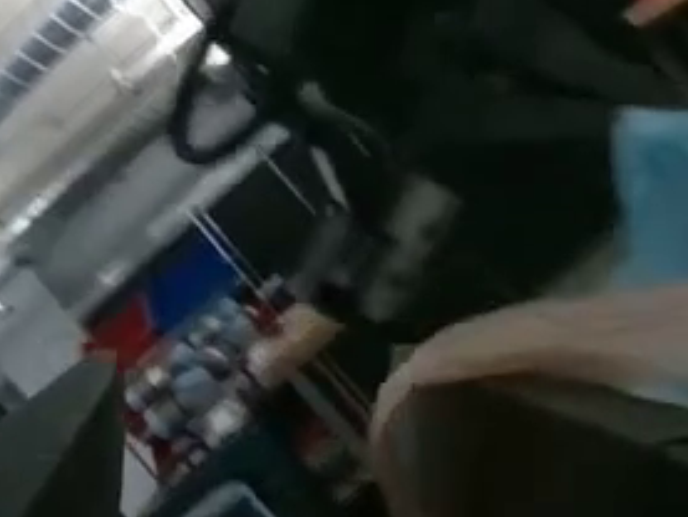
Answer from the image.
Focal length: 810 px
Query: Is the separation between the surface at (545, 115) and the camera under 0.5 m?
1) No 2) Yes
Result: 2
Query: Of the surface at (267, 43) and the surface at (48, 219), which one is farther from the camera?
1) the surface at (48, 219) 2) the surface at (267, 43)
Result: 1
Query: Could you tell me how far apart the surface at (48, 219) and the surface at (545, 115) really are?
1) 9.64 m 2) 5.11 m
Result: 2
Query: Which of these two is further from the camera: the surface at (199, 408), the surface at (73, 63)?
1) the surface at (199, 408) 2) the surface at (73, 63)
Result: 2
Query: the depth at the surface at (267, 376)?
1) 6.16 m 2) 9.60 m 3) 3.95 m 4) 2.53 m
Result: 4
Query: Measure the straight-line distance from the surface at (267, 376) to the surface at (199, 408).
1) 0.25 m 2) 0.48 m 3) 0.91 m
Result: 1
